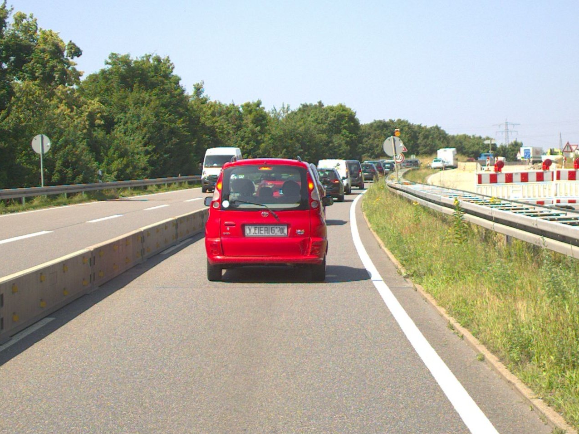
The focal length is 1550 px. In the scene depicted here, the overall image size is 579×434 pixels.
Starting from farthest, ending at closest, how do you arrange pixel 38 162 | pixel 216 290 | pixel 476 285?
pixel 38 162
pixel 216 290
pixel 476 285

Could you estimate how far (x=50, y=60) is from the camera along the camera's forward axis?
6663 centimetres

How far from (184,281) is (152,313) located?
13.6 ft

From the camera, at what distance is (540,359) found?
443 inches

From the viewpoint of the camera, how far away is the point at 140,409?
986 centimetres

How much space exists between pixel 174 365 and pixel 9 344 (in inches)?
72.9

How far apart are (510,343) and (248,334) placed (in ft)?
9.68

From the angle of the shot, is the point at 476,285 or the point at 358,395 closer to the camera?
the point at 358,395

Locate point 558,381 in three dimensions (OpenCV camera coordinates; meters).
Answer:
(1.73, 1.05, 10.00)

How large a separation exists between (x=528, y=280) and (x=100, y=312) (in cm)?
455

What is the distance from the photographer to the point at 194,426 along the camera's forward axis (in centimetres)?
918

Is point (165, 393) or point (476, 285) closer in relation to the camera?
point (165, 393)

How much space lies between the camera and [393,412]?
384 inches

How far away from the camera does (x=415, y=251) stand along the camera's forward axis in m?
25.2

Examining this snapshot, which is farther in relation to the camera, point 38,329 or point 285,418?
point 38,329

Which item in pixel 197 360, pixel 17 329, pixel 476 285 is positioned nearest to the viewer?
pixel 197 360

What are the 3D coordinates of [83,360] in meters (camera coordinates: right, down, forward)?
(-1.64, 1.13, 12.35)

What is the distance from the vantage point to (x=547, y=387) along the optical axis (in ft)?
33.4

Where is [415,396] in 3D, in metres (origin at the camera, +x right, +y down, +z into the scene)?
(0.84, 1.20, 10.44)

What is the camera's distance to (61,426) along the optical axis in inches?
362

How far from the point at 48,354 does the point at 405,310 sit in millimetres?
5117

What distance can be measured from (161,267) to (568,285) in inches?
442

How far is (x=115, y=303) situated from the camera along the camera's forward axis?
57.7 ft
